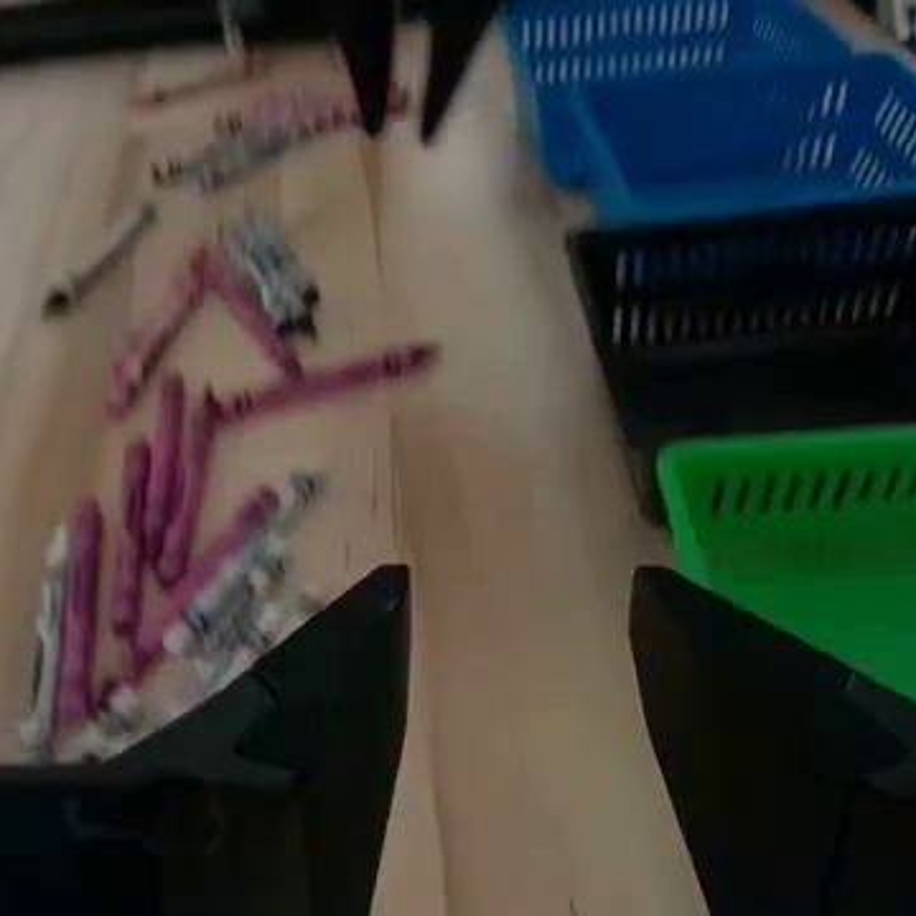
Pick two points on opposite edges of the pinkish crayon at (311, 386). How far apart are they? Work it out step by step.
Actual span ≈ 9.0 cm
Edge pixels: (220, 411), (439, 352)
Span in pixels = √((439 - 220)² + (411 - 352)²) = 227 px
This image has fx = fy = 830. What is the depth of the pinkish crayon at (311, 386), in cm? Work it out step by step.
Distance from the camera = focal length · actual span / span in pixels = 830 · 9.0 / 227 = 32.9 cm
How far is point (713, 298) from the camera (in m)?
0.318
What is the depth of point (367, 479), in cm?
29.7
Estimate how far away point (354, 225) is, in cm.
40.6
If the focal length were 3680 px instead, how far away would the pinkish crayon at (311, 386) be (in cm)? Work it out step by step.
Distance from the camera = focal length · actual span / span in pixels = 3680 · 9.0 / 227 = 145.9 cm
